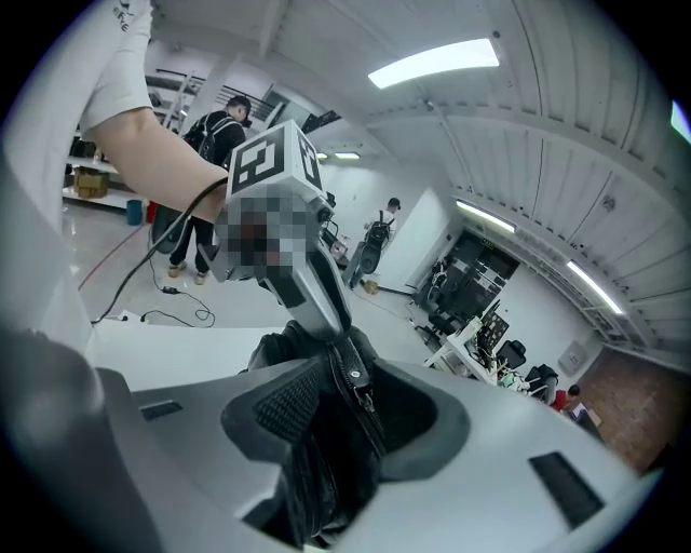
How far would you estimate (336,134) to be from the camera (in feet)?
10.521

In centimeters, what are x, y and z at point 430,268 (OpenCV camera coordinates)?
(244.3, -33.0, 431.6)

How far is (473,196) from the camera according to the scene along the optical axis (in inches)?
98.35

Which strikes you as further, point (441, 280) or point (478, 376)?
point (441, 280)

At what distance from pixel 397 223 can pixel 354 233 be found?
3.719 feet

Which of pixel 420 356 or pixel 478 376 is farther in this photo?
pixel 420 356

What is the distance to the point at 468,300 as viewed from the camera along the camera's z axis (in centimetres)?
376.6

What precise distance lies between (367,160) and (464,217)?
2990 millimetres

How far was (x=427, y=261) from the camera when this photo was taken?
403.9 cm

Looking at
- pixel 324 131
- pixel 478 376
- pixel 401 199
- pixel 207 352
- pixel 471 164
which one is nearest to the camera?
pixel 207 352

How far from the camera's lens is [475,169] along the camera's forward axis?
184.2 centimetres

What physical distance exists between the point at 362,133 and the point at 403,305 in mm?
3900

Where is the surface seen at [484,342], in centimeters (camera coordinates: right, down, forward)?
(118.3, 53.3, 107.8)

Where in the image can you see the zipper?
(353, 375)

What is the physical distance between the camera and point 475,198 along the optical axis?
2.472 metres

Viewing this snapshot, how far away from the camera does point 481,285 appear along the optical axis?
3.544 m

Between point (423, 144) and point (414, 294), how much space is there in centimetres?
374.5

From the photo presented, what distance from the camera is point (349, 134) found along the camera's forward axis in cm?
302.5
